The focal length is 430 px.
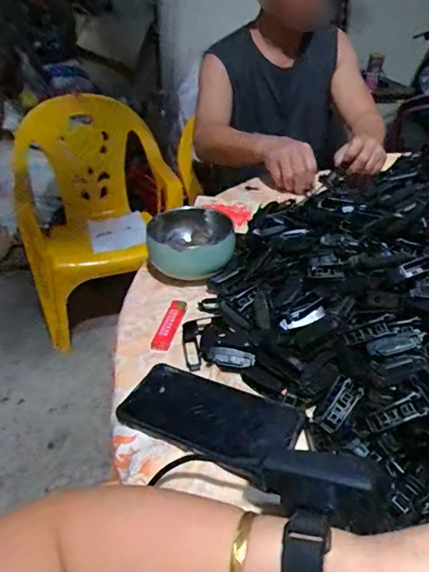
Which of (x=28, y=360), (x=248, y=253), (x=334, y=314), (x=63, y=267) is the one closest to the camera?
(x=334, y=314)

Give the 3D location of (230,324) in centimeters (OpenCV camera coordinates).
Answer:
(1.8, 4.4, 48.9)

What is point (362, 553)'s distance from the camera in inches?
9.12

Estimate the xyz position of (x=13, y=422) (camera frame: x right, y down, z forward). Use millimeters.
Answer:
(-640, 435, 1374)

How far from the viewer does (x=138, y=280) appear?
59.3cm

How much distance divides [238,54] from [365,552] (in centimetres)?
113.6

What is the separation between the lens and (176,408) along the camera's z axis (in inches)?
16.10

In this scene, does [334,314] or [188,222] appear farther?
[188,222]

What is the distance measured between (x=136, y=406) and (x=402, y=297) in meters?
0.278

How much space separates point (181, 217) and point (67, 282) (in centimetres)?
97.7

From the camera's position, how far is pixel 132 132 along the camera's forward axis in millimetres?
1623

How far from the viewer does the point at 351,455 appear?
0.357 m

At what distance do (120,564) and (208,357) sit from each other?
0.735ft

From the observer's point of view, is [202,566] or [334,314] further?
[334,314]

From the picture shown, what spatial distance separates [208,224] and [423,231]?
0.275 meters

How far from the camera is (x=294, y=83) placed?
1.153 metres

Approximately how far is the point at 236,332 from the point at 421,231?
0.732 feet

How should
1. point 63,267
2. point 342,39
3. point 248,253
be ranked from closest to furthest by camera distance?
point 248,253
point 342,39
point 63,267

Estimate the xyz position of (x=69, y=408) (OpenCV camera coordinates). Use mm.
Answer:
(-464, 390, 1376)

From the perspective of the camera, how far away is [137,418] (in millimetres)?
407

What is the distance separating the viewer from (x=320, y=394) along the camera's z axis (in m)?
0.400

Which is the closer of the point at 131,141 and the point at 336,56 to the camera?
the point at 336,56

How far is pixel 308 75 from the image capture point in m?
1.155
